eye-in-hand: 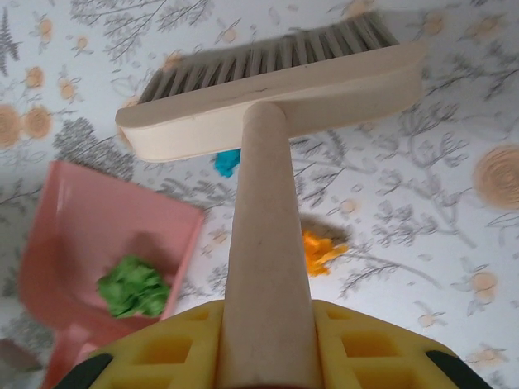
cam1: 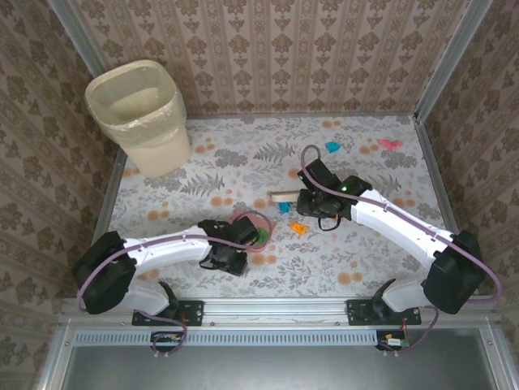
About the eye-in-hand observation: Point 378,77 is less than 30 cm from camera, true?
Yes
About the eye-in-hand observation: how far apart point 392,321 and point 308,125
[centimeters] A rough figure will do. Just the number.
15
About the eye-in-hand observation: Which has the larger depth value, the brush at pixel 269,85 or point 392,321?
point 392,321
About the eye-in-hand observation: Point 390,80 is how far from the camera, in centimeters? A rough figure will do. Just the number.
14
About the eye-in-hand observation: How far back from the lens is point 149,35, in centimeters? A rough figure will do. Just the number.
25
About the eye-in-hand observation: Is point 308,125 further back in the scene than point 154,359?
Yes
